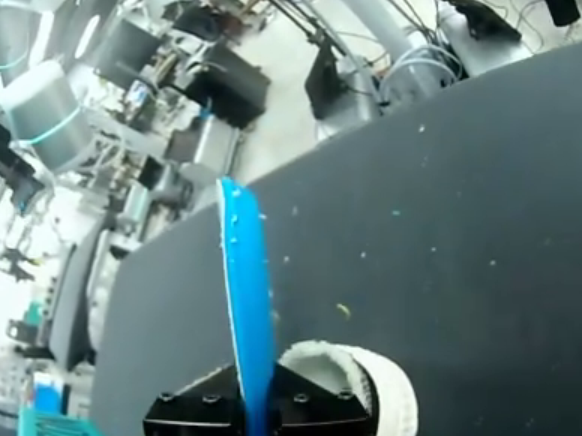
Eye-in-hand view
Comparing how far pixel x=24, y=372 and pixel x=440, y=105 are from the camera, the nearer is pixel x=440, y=105.
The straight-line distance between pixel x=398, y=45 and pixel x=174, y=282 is 90 centimetres.
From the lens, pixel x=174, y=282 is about 39 centimetres away.
